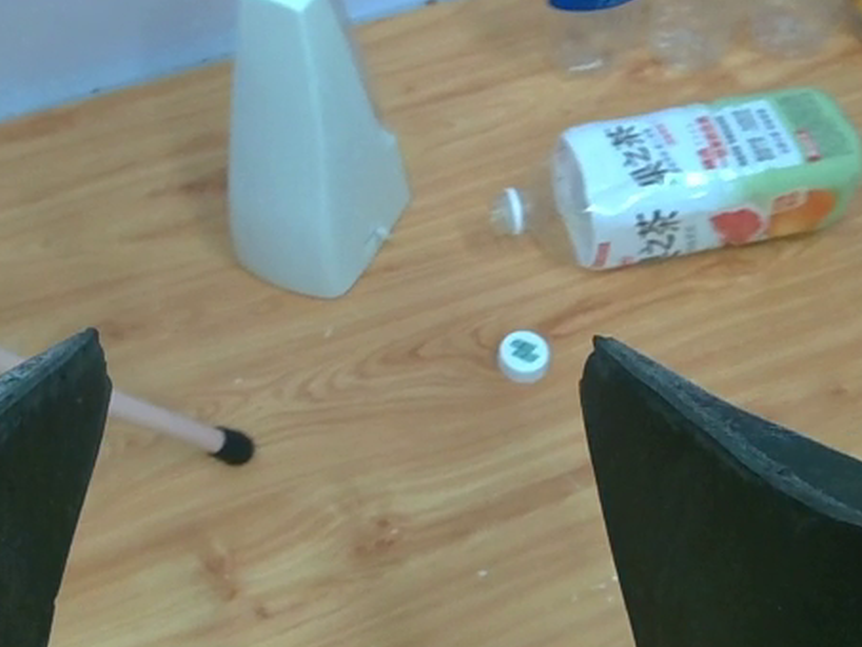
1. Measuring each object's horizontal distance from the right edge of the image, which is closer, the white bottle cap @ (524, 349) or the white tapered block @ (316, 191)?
the white bottle cap
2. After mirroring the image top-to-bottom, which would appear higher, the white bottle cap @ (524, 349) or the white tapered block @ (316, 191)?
the white bottle cap
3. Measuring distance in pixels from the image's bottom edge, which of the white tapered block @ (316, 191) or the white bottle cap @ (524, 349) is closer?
the white bottle cap
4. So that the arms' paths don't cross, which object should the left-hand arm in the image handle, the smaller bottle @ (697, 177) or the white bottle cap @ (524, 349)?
the white bottle cap
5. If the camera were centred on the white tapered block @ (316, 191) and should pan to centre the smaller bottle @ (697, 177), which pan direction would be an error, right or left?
left
